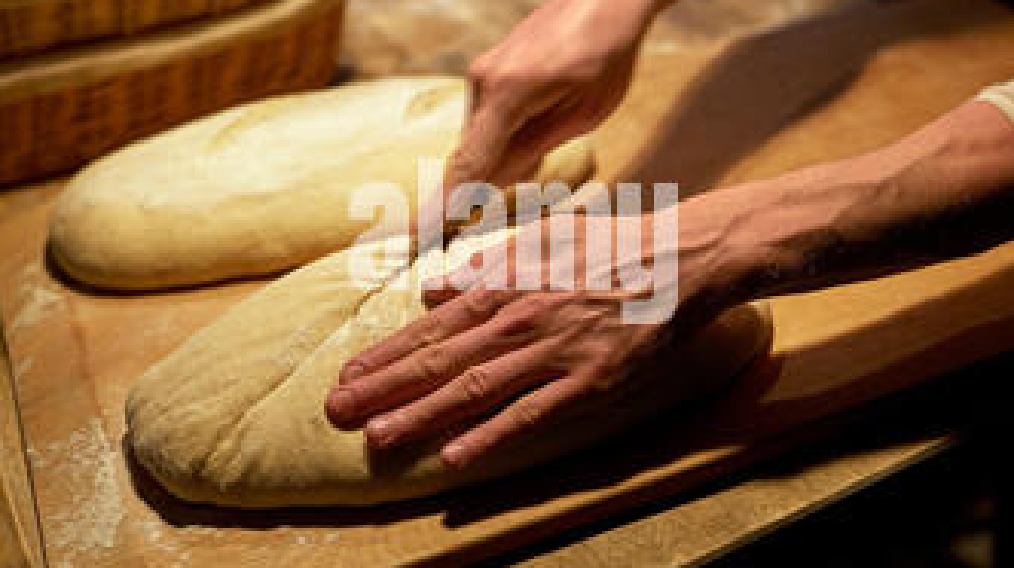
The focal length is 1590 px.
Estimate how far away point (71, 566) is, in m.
0.752
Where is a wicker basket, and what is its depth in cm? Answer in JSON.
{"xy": [105, 93], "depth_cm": 97.6}
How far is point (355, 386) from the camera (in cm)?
76.9
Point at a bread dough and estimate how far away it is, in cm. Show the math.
Location: (297, 358)
Edge pixels: (126, 413), (768, 340)
Size in pixels = sqrt((768 - 126)^2 + (413 - 340)^2) = 646 px
Actual size ≈ 31.9 cm
Distance from the camera = focal length * actual size / size in pixels = 1590 * 31.9 / 646 = 78.5 cm
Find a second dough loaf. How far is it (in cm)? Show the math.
Location: (264, 181)
Edge pixels: (50, 242), (587, 145)
Size in pixels = sqrt((587 - 50)^2 + (242 - 145)^2) = 546 px
Actual size ≈ 31.2 cm
Distance from the camera = focal length * actual size / size in pixels = 1590 * 31.2 / 546 = 90.9 cm
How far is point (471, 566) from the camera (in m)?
0.759
